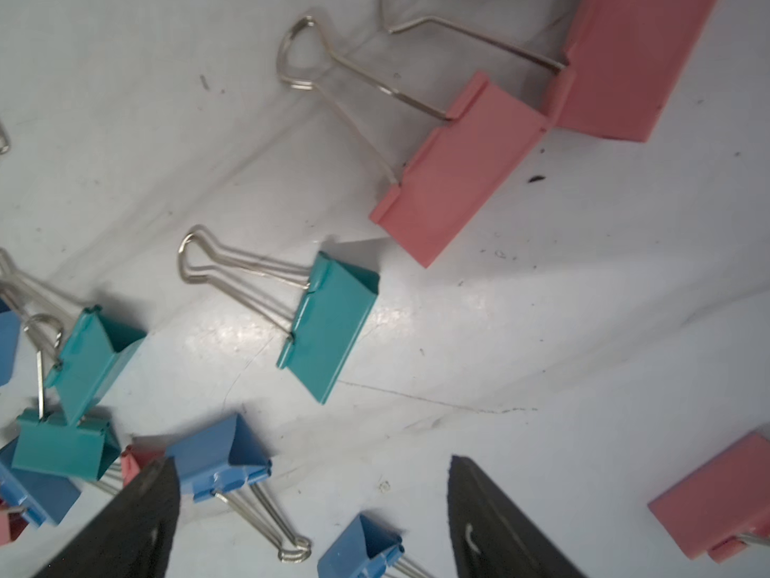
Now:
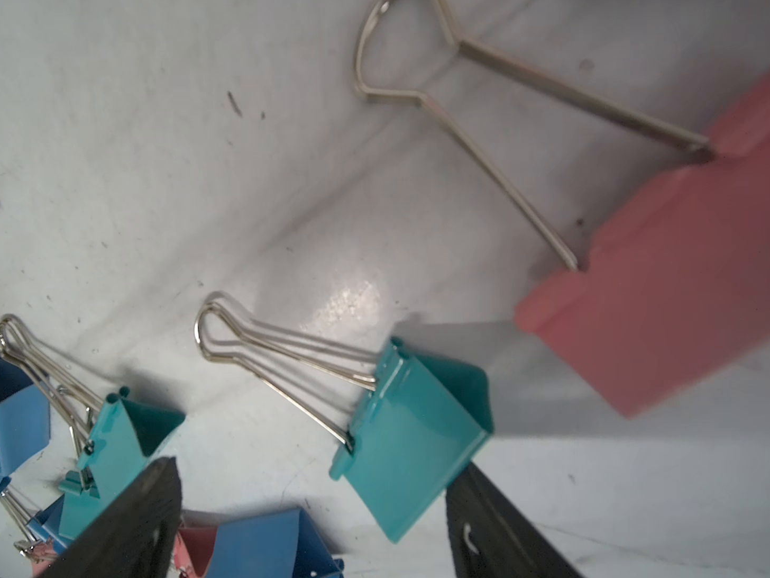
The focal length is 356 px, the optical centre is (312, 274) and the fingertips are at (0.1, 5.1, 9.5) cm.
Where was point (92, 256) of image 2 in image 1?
[84, 192]
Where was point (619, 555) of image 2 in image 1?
[457, 413]
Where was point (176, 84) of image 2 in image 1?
[166, 67]
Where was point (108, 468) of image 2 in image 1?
[74, 383]
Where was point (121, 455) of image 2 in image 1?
[88, 369]
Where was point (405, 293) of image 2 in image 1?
[313, 216]
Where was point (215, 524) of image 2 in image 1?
[163, 446]
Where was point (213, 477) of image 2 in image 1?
[166, 394]
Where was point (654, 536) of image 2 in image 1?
[474, 391]
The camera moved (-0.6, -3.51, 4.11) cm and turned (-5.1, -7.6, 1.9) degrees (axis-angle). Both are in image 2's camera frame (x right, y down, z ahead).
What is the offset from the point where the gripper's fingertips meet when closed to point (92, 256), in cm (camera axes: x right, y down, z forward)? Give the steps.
Same point in image 1: (84, 192)
Lens distortion: small
With the camera's turn undone = (84, 192) rotated by (5.1, 7.6, -1.9) degrees = (139, 172)
Parallax in y = 172 - 256 = -84 px
Pixels from centre = 172 - 274 = -102 px
Depth = (focal length * move down - pixels from centre * move ahead) / parallax = (356 * (-3.51) - (-102) * 4.11) / (-84) = (-1249.56 - (-419.22)) / (-84) = -830.34 / (-84) = 9.9 cm
Right of the camera = (x - centre x) * depth / focal length = (92 - 312) * 9.9 / 356 = -6.1 cm
Down from the camera = (y - centre y) * depth / focal length = (256 - 274) * 9.9 / 356 = -0.5 cm
Offset = (right, down, depth) - fingertips = (-6.1, -0.5, 9.9) - (0.1, 5.1, 9.5) = (-6.2, -5.6, 0.4) cm
Between the fingers? no
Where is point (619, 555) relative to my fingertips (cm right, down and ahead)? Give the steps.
Same point in image 1: (457, 413)
Lens distortion: small
With the camera's turn undone = (457, 413) rotated by (5.1, 7.6, -1.9) degrees = (514, 380)
Parallax in y = 380 - 555 = -175 px
Pixels from centre = 380 - 274 = 106 px
Depth = (focal length * move down - pixels from centre * move ahead) / parallax = (356 * (-3.51) - 106 * 4.11) / (-175) = (-1249.56 - 435.66) / (-175) = -1685.22 / (-175) = 9.6 cm
Right of the camera ~ 8.3 cm
Down from the camera ~ 7.1 cm
Offset = (right, down, depth) - fingertips = (8.3, 7.1, 9.6) - (0.1, 5.1, 9.5) = (8.2, 2.0, 0.1) cm
Between the fingers? no
